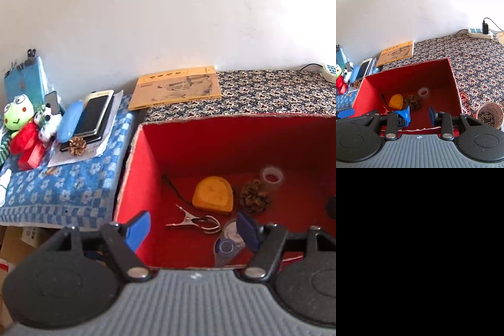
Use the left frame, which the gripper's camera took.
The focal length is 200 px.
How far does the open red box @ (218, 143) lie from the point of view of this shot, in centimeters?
29 cm
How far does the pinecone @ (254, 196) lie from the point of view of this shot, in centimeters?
27 cm
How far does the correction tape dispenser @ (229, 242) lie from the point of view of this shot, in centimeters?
26 cm
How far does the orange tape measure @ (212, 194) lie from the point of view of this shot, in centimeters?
30 cm
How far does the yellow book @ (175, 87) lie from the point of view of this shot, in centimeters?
54 cm
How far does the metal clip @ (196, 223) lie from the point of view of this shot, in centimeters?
29 cm
